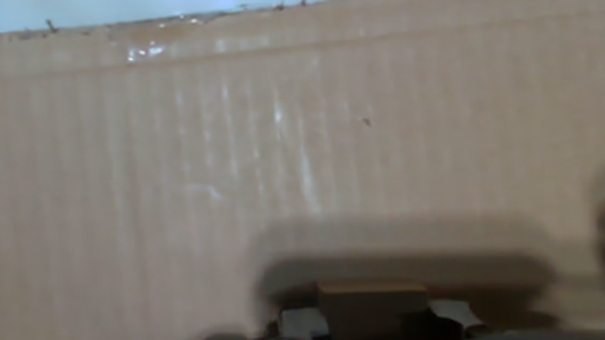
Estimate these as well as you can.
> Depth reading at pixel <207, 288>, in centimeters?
22.8 cm.
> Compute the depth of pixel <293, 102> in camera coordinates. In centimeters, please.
23.3 cm.
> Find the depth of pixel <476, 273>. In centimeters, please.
23.6 cm.
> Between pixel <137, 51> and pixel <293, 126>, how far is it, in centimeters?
5.8 cm.
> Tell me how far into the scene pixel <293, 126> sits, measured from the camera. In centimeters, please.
23.3 cm.
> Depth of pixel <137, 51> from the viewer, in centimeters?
23.0 cm.
